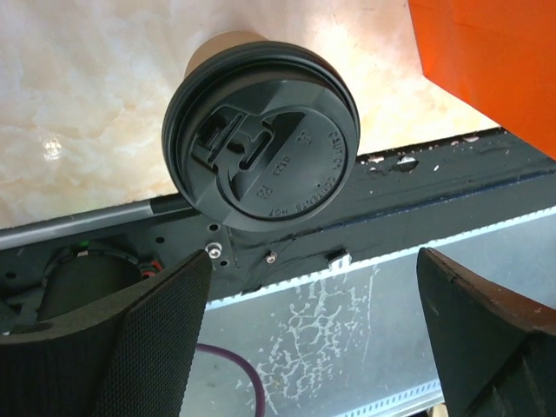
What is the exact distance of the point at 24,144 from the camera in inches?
9.27

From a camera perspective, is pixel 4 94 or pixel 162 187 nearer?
pixel 4 94

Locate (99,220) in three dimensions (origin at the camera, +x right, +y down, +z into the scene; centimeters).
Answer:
(-12.5, 0.8, 27.6)

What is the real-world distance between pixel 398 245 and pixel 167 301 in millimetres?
307

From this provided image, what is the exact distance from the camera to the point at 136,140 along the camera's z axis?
0.820ft

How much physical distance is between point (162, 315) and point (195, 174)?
6.7 cm

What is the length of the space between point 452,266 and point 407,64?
0.635 ft

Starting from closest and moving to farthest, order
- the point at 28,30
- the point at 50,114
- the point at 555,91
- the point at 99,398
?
the point at 99,398 < the point at 555,91 < the point at 28,30 < the point at 50,114

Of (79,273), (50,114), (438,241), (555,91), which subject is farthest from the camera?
(438,241)

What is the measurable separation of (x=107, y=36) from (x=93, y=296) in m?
0.15

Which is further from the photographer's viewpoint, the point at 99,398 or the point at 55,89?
the point at 55,89

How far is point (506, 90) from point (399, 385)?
1.762ft

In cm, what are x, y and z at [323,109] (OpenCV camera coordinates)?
(1.9, -4.0, 15.3)

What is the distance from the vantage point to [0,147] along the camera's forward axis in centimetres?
23.3

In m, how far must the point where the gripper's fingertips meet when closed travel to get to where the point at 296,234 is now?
0.18

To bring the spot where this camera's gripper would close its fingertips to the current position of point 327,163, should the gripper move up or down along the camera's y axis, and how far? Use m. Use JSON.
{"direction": "up", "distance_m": 0.040}

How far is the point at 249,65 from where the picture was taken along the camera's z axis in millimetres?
144

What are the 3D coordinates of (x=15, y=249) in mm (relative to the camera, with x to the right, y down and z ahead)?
(-179, 28, 273)

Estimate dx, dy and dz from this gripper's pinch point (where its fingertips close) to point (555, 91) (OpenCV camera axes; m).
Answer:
(0.108, -0.071, 0.005)

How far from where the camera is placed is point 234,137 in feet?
0.50

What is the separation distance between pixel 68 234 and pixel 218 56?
7.76 inches

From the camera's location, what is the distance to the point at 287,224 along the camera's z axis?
18.8 centimetres

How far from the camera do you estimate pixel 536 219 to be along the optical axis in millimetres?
413

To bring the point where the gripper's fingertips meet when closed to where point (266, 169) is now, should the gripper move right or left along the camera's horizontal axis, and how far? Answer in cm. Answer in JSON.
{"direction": "left", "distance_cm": 1.9}

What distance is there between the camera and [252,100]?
14.0 cm

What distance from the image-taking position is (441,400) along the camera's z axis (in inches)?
26.91

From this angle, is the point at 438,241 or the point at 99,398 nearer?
the point at 99,398
